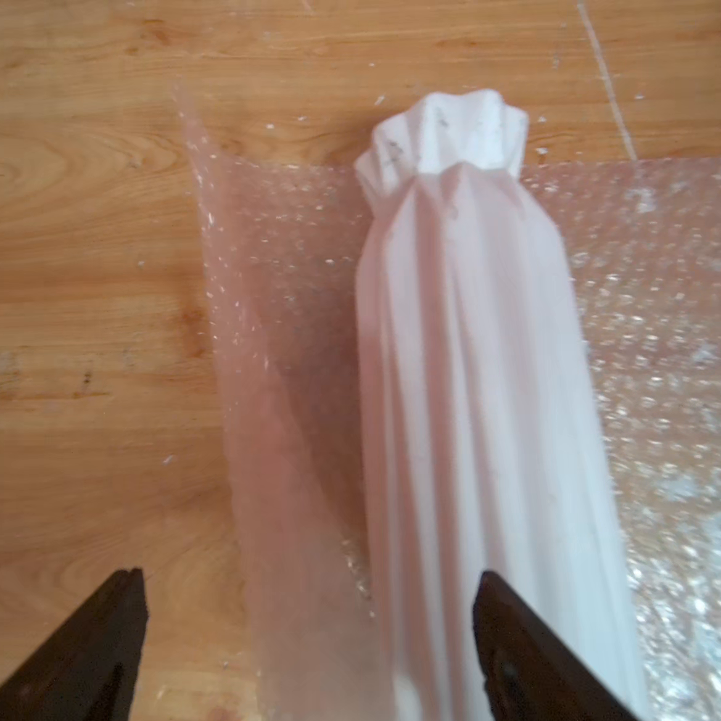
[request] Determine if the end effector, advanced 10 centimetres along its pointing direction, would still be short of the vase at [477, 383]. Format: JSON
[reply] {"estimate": false}
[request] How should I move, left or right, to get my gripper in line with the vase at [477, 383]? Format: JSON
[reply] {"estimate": "right"}
